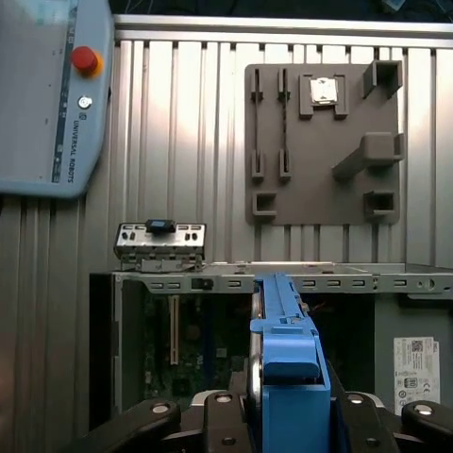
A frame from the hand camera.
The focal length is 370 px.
Does the width of the grey fixture plate located at (321, 142) exceed 9.9 cm? yes
Which of the grey fixture plate located at (321, 142) and the disk located at (283, 350) is at the greater distance from the camera? the grey fixture plate
Find the distance between the small metal bracket located at (161, 241) and the camera. Report lengths in centimetres. No need to be exact. 37 cm
Looking at this photo, what's the depth of the teach pendant located at (19, 94)? Report lengths in centimetres. No need to be exact. 47 cm
dist the disk located at (283, 350) to the teach pendant located at (19, 94)? Report lengths in centimetres. No need to be exact. 52 cm
